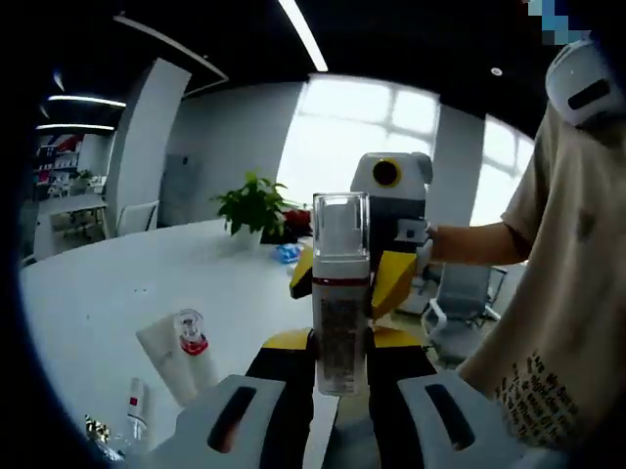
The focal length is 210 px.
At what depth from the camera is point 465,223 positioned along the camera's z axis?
206.4cm

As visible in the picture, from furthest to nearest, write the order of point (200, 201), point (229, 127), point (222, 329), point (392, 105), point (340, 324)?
point (200, 201), point (229, 127), point (392, 105), point (222, 329), point (340, 324)

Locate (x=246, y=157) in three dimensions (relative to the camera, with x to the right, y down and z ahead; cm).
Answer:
(-109.3, -103.8, 230.6)

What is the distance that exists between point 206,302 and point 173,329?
35.7 cm

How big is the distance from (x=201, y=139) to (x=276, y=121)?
121.8 centimetres

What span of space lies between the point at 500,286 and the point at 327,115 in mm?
2828

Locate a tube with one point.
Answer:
(168, 352)

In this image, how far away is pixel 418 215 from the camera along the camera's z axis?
18.4 cm

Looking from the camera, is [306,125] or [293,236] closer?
[293,236]

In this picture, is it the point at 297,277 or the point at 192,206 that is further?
the point at 192,206

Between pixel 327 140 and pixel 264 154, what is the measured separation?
30.81 inches

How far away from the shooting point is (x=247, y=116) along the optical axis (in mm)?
2214

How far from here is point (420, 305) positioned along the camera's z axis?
2.046 meters

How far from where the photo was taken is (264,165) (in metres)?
2.306

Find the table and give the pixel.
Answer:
(88, 293)

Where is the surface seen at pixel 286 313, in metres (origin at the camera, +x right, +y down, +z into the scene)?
(-0.133, 0.205, 0.545)

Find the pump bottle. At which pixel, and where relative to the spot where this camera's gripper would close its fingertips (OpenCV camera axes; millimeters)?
(339, 293), offset (5, -26, -33)

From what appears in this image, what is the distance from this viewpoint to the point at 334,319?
9.3cm

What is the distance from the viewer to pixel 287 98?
2.131 m

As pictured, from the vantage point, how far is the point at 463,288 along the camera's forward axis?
1.252 meters
